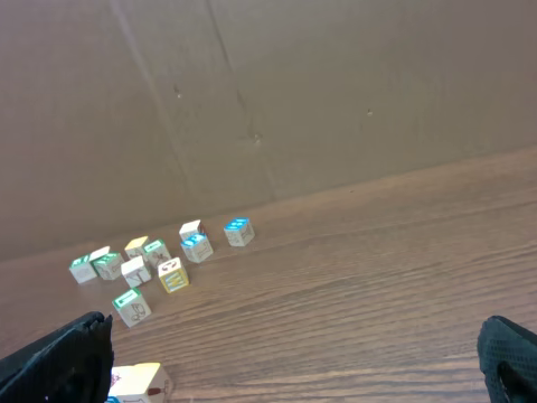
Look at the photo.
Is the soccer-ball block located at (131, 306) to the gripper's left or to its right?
left
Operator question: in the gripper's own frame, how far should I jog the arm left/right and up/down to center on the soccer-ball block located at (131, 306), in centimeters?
left by 21.1 and down by 22.5
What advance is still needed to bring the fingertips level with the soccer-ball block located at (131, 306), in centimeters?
26.8
